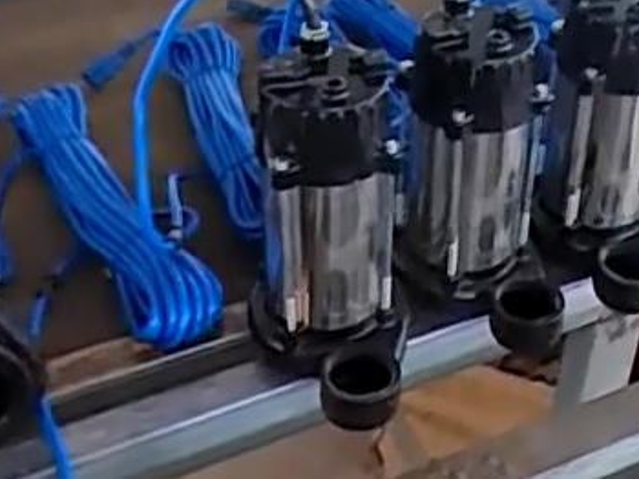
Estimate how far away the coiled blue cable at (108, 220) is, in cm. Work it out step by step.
Endpoints: (49, 86), (198, 342)
True span ≈ 25.6 cm
Span in pixels = √((198 - 49)² + (342 - 86)²) = 296 px
Focal length ≈ 1040 px
Distance = focal length × true span / span in pixels = 1040 × 25.6 / 296 = 89.9 cm
